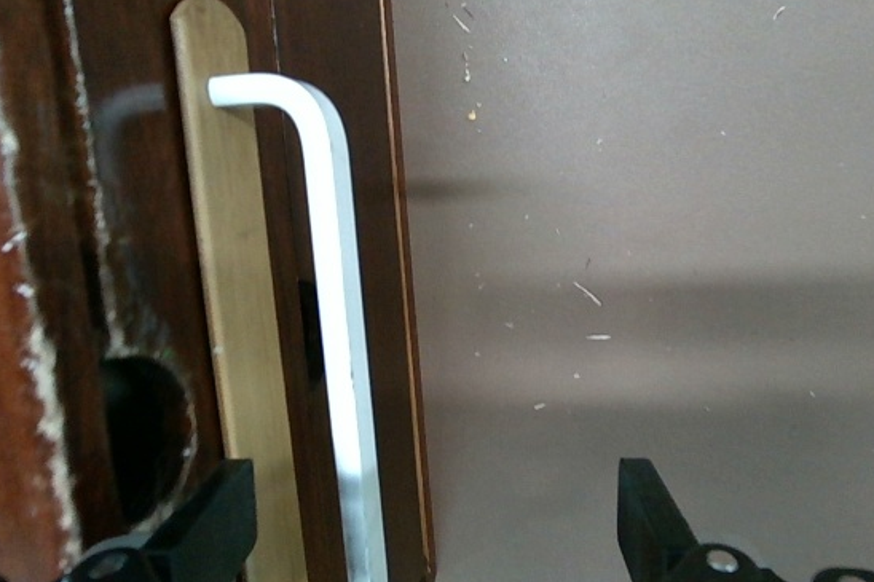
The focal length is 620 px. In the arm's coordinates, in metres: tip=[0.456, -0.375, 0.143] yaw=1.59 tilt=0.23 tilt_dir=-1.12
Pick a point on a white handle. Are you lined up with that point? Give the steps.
White handle: at (316, 118)
Where the gripper would land: (518, 314)
Error right in the image ≈ -0.026 m
Error up in the image ≈ 0.095 m
Image right, in the arm's axes = (cos(yaw), sin(yaw)) = (cos(1.59), sin(1.59)) = (-0.019, 1.000)
Image up, in the arm's axes = (-sin(yaw), cos(yaw)) = (-1.000, -0.019)
Move = error right × image right + error up × image up = -0.026 × (-0.019, 1.000) + 0.095 × (-1.000, -0.019) = (-0.095, -0.028) m
Target = tip + move = (0.456, -0.375) + (-0.095, -0.028) = (0.361, -0.403) m
Distance to move = √((-0.095)² + (-0.028)²) = 0.099 m
Lined up (within 0.02 m)? 0.099 ≥ 0.02, so no
